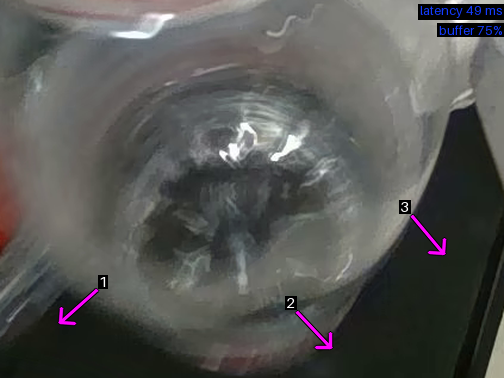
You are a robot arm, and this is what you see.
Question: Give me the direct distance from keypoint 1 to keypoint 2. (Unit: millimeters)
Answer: 80

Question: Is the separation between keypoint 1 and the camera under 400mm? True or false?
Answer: true

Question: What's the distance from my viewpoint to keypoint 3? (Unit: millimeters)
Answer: 233

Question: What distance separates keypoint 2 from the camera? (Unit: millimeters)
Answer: 229

